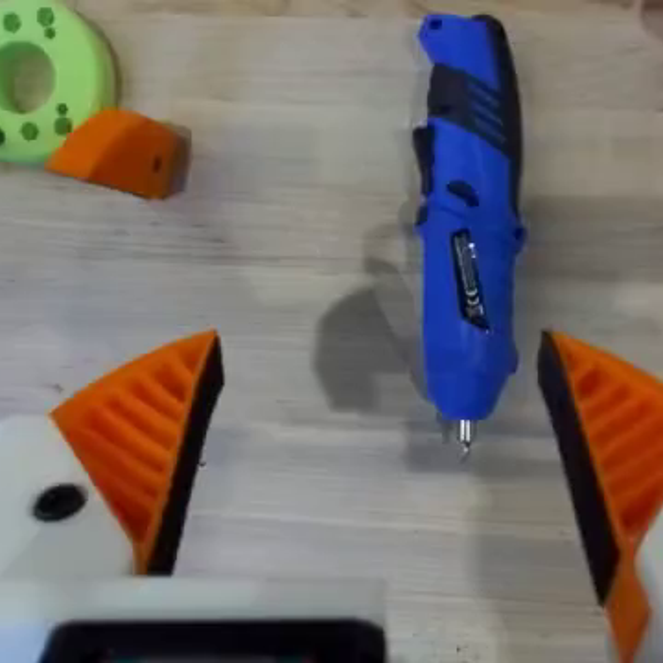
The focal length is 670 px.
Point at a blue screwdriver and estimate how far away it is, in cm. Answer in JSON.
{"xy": [468, 139], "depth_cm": 32.8}
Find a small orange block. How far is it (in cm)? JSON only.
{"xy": [120, 150], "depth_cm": 31.2}
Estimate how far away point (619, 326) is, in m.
0.369
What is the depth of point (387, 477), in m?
0.385
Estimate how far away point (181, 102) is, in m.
0.373
